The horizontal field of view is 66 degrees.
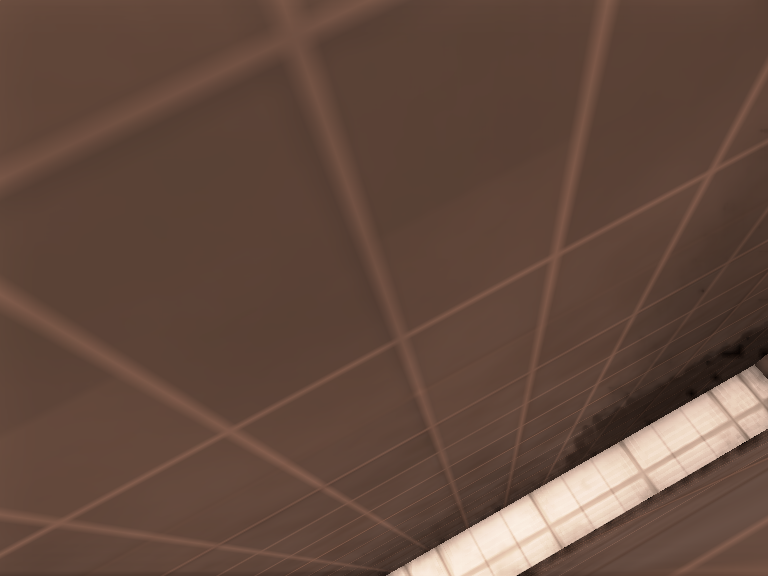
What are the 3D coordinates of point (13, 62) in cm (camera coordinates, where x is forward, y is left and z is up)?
(7.1, 4.5, 2.7)

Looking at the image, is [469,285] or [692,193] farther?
[692,193]

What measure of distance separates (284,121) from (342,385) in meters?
0.119

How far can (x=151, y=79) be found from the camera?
0.081m

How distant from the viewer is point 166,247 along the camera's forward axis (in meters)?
0.109

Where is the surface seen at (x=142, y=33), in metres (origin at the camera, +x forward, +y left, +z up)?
(0.076, 0.031, 0.032)

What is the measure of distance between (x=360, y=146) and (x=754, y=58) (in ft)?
0.373

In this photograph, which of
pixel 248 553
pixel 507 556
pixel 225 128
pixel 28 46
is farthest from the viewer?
pixel 507 556

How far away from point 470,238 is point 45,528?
155 mm

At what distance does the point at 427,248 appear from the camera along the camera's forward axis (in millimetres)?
153

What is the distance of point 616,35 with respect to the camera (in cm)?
12.0

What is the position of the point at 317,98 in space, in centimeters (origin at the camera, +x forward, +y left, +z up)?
(9.7, 1.1, 3.1)

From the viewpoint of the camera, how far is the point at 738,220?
0.856 feet

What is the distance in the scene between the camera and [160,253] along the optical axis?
0.359 ft

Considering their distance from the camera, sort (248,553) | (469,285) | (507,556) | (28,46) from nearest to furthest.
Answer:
1. (28,46)
2. (469,285)
3. (248,553)
4. (507,556)

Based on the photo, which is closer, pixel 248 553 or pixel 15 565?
pixel 15 565

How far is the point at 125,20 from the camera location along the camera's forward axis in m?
0.074

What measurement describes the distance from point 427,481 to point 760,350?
1.837ft

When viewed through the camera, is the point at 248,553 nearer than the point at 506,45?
No

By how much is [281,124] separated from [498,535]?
32.56 inches

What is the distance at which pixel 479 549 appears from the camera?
2.672 feet

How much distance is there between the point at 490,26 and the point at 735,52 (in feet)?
0.272

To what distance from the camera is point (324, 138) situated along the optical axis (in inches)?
4.15
